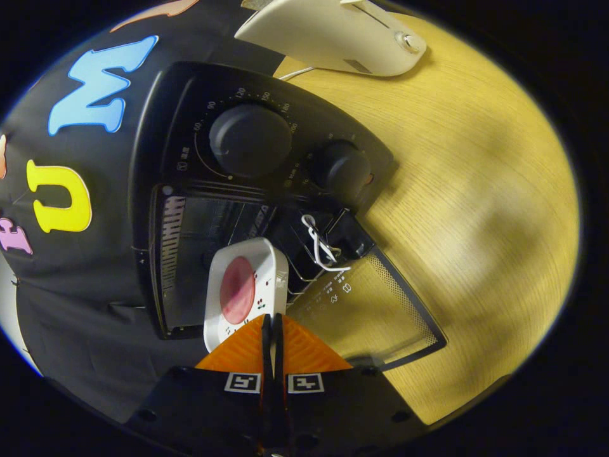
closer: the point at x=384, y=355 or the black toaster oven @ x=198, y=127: the black toaster oven @ x=198, y=127
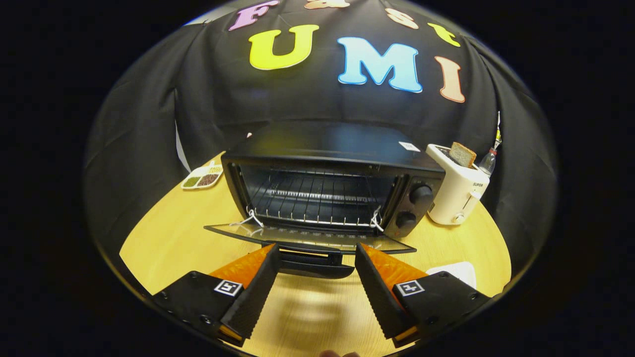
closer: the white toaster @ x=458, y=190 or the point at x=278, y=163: the point at x=278, y=163
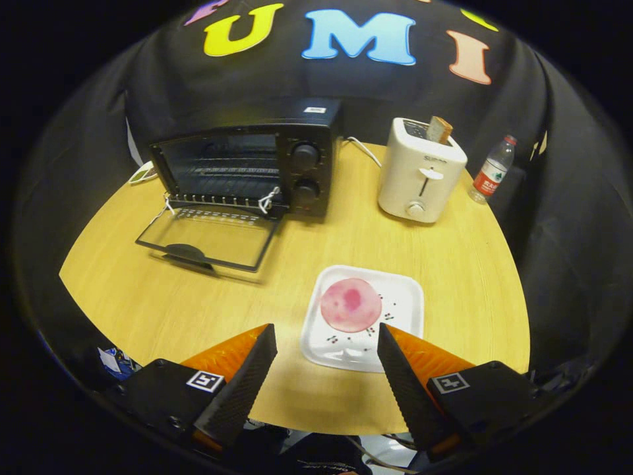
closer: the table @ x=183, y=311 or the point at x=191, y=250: the table @ x=183, y=311
